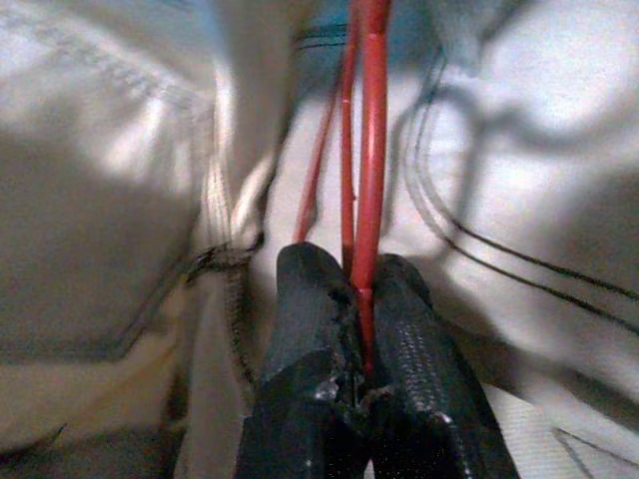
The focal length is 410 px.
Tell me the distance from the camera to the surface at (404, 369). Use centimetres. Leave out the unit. 6.1
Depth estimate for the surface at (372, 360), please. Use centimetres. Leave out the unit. 6.4
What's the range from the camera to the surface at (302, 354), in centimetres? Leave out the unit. 6.2
